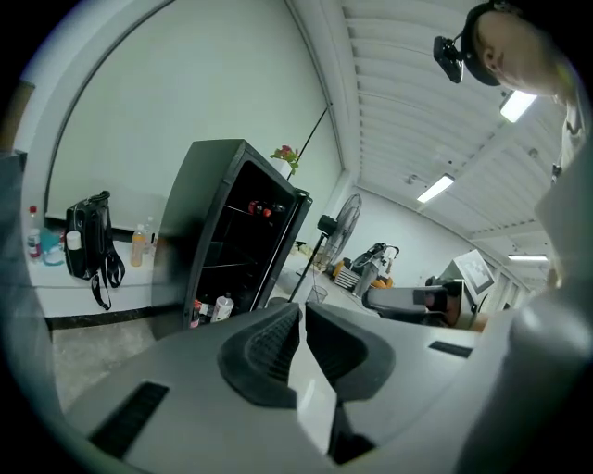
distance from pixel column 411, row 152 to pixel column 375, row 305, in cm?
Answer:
297.8
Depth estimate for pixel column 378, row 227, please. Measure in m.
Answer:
3.528
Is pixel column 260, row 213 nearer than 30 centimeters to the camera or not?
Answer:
No.
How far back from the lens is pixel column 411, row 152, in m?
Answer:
1.842
